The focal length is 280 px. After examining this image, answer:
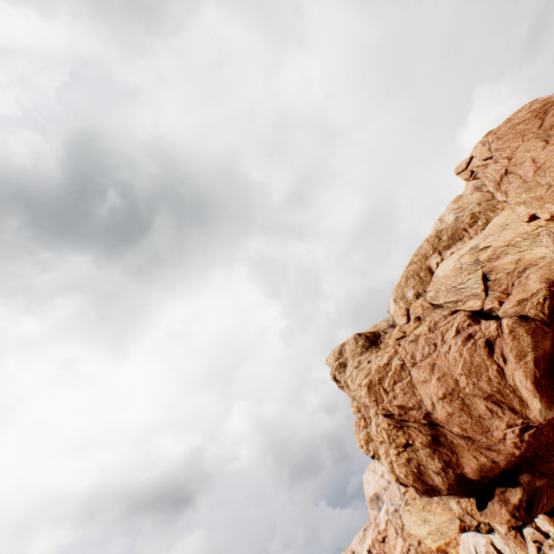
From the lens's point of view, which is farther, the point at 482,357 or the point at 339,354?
the point at 339,354

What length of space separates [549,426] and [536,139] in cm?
2391

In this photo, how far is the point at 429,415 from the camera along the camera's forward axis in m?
23.8

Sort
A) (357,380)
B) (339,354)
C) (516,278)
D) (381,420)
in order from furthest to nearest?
(339,354)
(357,380)
(381,420)
(516,278)

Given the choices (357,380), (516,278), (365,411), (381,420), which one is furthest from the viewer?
(357,380)

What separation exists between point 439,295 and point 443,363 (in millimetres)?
8372

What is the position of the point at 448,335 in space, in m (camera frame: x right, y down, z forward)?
(14.98, 5.10, 24.16)

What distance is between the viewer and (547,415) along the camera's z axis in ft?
61.6

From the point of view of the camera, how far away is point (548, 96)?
25.6m

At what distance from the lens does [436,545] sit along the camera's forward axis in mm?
61500

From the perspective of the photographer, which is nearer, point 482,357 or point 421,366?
point 482,357

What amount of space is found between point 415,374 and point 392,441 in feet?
22.9

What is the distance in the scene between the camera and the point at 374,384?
90.6 feet

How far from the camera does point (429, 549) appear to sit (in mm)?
67625

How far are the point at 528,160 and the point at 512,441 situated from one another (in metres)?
23.9

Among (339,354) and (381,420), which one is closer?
(381,420)

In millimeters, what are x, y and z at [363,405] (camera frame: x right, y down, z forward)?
(10037, 14981, 32281)

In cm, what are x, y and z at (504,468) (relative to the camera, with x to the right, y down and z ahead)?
(1729, 1459, 2108)

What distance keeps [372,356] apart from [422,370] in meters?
13.4

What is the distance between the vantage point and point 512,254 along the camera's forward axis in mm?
25234

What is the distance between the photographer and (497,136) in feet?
96.6

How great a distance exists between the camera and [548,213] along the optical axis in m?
22.6

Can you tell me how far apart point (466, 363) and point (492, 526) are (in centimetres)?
5983
